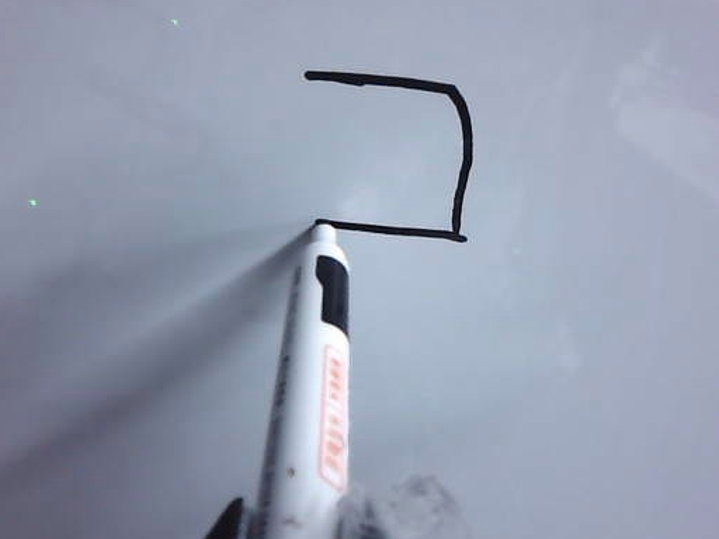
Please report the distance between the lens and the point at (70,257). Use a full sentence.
The camera's distance to the point at (70,257) comes out to 205 millimetres.

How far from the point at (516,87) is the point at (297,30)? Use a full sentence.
The segment joining the point at (297,30) and the point at (516,87) has a length of 61 millimetres.

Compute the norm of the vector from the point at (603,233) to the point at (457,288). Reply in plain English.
Straight-line distance, the point at (603,233) to the point at (457,288): 45 millimetres.

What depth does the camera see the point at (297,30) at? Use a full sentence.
The point at (297,30) appears at a camera distance of 172 millimetres.

